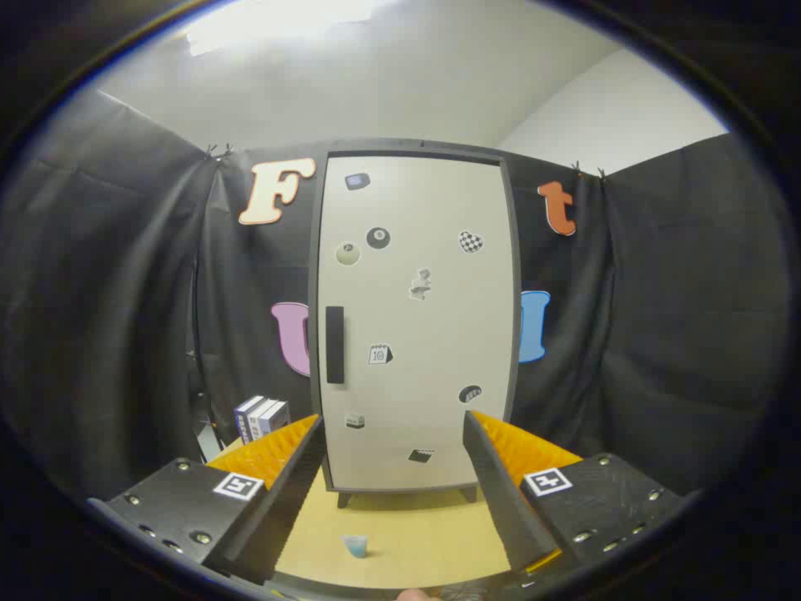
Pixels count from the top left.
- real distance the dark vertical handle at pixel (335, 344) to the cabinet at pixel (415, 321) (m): 0.133
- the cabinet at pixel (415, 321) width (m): 0.340
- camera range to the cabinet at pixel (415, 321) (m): 0.434
